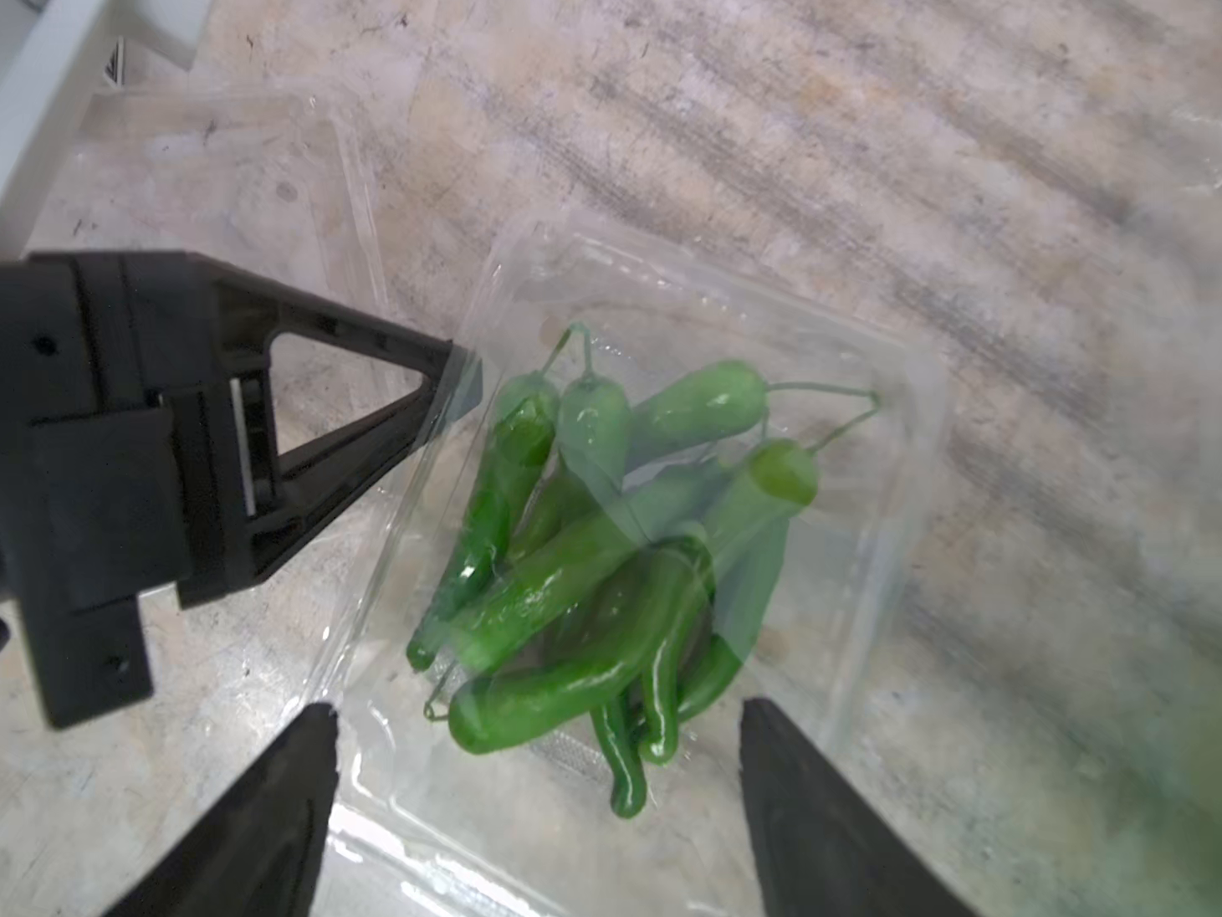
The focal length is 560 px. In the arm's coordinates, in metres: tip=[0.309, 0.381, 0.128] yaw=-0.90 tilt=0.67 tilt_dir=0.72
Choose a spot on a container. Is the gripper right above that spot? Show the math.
Container: pixel (493, 838)
Where the gripper would land: (549, 668)
Error right in the picture: about -0.021 m
Error up in the picture: about -0.064 m
Picture right, in the arm's axes = (cos(yaw), sin(yaw)) = (cos(-0.90), sin(-0.90)) = (0.622, -0.783)
Picture up, in the arm's axes = (-sin(yaw), cos(yaw)) = (0.783, 0.622)
Move = error right * picture right + error up * picture up = -0.021 * (0.622, -0.783) + (-0.064) * (0.783, 0.622) = (-0.063, -0.023) m
Goal = tip + move = (0.309, 0.381) + (-0.063, -0.023) = (0.246, 0.358) m
Length of the move = sqrt((-0.063)^2 + (-0.023)^2) = 0.067 m
Lined up (within 0.02 m)? 0.067 >= 0.02, so no
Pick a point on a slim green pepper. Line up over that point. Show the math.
Slim green pepper: pixel (565, 571)
Where the gripper would land: (549, 668)
Error right in the picture: about 0.004 m
Error up in the picture: about 0.025 m
Picture right, in the arm's axes = (cos(yaw), sin(yaw)) = (cos(-0.90), sin(-0.90)) = (0.622, -0.783)
Picture up, in the arm's axes = (-sin(yaw), cos(yaw)) = (0.783, 0.622)
Move = error right * picture right + error up * picture up = 0.004 * (0.622, -0.783) + 0.025 * (0.783, 0.622) = (0.022, 0.012) m
Goal = tip + move = (0.309, 0.381) + (0.022, 0.012) = (0.331, 0.393) m
Length of the move = sqrt(0.022^2 + 0.012^2) = 0.025 m
Already lined up (within 0.02 m)? 0.025 >= 0.02, so no
